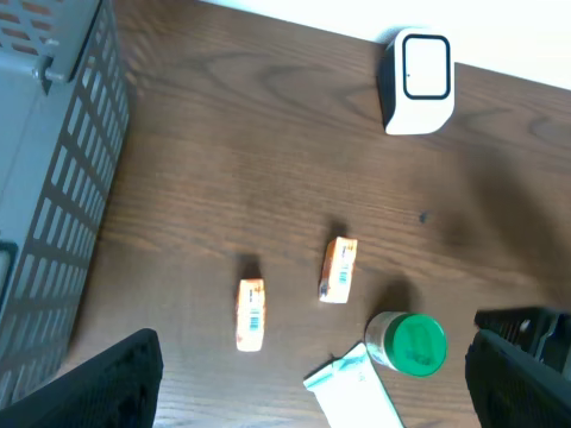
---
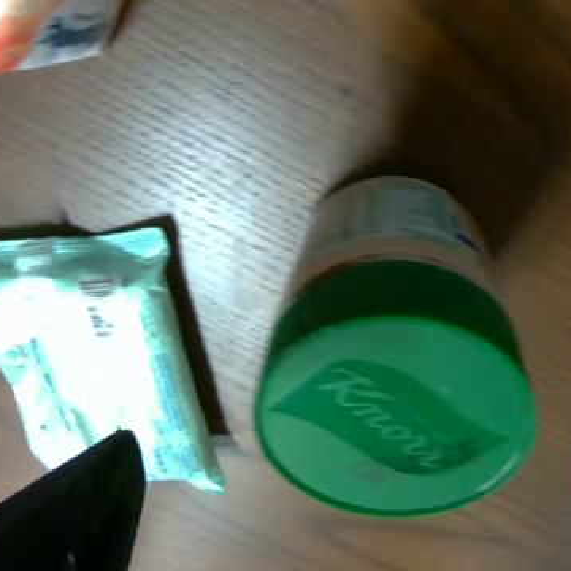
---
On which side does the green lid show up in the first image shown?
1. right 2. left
1. right
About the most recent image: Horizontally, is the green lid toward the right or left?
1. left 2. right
2. right
